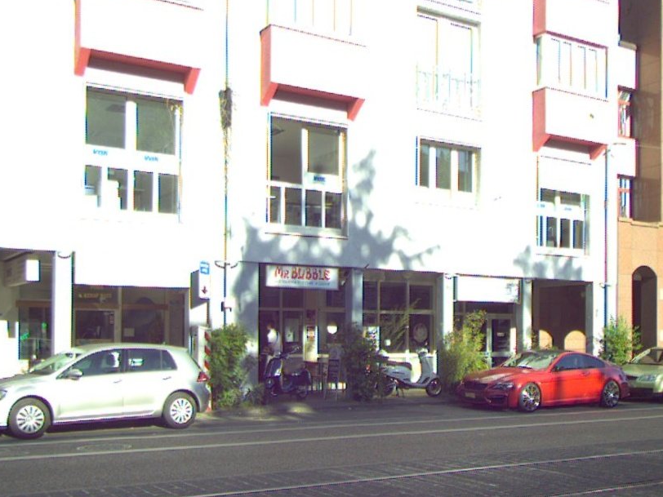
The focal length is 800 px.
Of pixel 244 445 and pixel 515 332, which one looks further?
pixel 515 332

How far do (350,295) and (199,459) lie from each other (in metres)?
9.56

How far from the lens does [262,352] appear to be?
1970 cm

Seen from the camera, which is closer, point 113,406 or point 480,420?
point 113,406

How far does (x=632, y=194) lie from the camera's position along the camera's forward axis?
31857mm

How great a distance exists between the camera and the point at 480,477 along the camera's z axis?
8158 mm

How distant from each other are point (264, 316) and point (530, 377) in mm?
8465

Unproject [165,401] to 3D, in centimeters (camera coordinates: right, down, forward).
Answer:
(-292, 258, 1380)

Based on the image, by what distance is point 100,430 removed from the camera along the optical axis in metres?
13.3

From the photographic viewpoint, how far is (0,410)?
12.2 m

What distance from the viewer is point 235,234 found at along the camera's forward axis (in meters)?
17.6

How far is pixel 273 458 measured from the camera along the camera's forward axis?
10024 mm

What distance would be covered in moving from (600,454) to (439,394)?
10327 millimetres

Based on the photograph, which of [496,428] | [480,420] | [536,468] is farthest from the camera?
[480,420]

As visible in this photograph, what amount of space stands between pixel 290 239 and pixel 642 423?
8247 millimetres

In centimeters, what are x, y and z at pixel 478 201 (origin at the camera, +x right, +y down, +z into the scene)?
(384, -118, 2154)

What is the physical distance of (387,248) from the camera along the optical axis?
65.0ft

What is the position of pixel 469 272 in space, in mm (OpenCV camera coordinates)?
(3647, 617, 21458)

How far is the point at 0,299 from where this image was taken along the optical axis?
693 inches

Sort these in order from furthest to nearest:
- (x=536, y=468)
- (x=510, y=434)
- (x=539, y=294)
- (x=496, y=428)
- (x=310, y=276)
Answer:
(x=539, y=294) → (x=310, y=276) → (x=496, y=428) → (x=510, y=434) → (x=536, y=468)

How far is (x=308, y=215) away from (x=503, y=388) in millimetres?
6747

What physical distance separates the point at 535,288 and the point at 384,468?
62.4 feet

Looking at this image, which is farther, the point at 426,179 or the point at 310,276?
the point at 426,179
